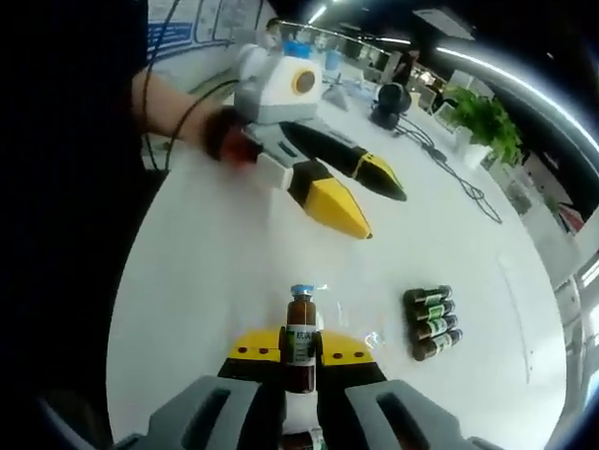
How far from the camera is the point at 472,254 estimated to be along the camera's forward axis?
261 millimetres

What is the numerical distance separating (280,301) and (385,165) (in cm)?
15.4

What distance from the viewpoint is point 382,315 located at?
170mm

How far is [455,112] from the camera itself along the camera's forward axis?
0.517m

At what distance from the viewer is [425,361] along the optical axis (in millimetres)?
143

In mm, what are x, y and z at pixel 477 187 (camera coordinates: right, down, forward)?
(567, -126, 483)

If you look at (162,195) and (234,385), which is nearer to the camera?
(234,385)

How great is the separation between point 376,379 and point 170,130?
1.091 feet

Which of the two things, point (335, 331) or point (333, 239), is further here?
point (333, 239)

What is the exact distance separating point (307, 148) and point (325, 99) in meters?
0.461

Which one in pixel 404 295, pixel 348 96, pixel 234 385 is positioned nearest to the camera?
pixel 234 385

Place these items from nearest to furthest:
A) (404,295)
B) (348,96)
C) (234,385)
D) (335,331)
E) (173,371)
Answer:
(234,385), (173,371), (335,331), (404,295), (348,96)

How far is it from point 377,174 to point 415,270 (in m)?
0.123

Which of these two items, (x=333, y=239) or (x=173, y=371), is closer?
(x=173, y=371)

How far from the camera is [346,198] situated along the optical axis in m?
0.132

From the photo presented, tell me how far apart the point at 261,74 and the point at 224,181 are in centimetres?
13.2

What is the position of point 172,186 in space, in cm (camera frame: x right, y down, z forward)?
(-15.2, -4.7, 21.3)

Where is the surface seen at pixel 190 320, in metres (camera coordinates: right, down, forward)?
(-0.084, 0.072, 0.133)

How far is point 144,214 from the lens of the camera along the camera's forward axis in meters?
0.180

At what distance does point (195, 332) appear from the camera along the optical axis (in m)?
0.129

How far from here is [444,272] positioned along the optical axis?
0.724 feet

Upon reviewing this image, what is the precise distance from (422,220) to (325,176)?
0.219m

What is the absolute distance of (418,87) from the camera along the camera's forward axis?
2.731m
